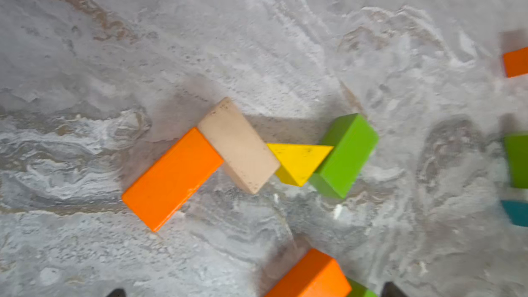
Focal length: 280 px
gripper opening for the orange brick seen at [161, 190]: 2.8 cm
